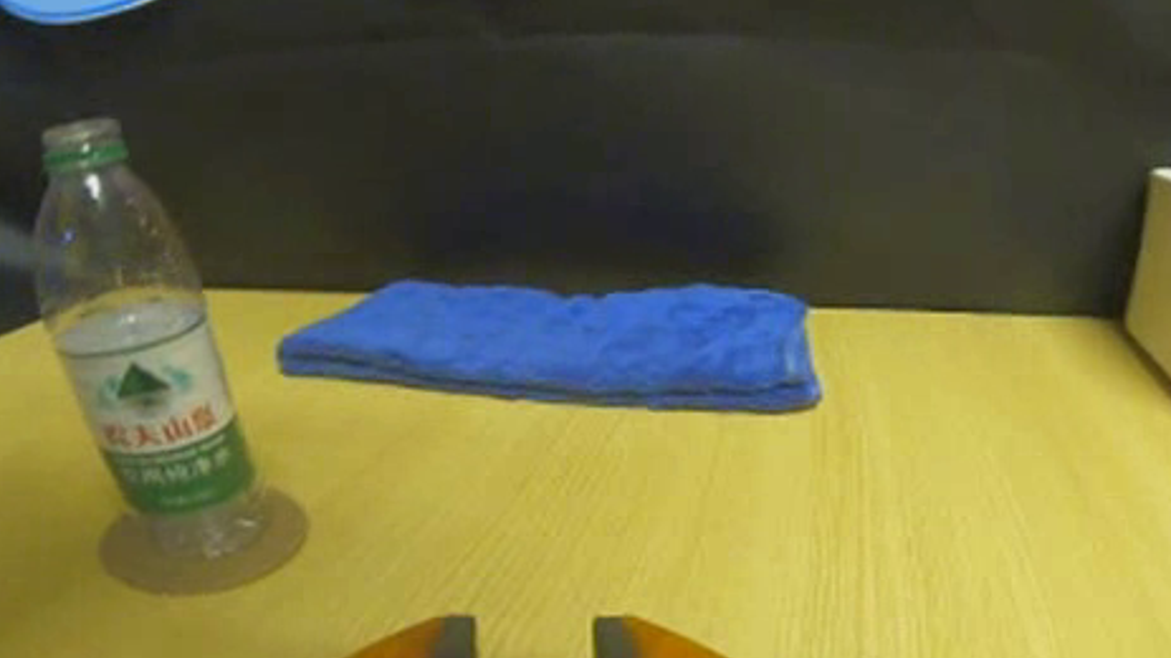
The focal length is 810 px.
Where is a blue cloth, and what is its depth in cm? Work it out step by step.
Location: (666, 347)
Opposite edges: (287, 338), (808, 350)
Apparent size = sqrt((808 - 287)**2 + (350 - 338)**2) = 521 px
True size ~ 36.1 cm
Distance = focal length * true size / apparent size = 810 * 36.1 / 521 = 56.1 cm
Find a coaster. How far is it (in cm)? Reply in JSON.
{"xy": [150, 570], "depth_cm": 34.0}
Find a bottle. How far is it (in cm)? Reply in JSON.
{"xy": [115, 279], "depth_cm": 28.2}
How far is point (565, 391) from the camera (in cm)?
50.9
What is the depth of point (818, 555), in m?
0.33
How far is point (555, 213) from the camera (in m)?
0.63
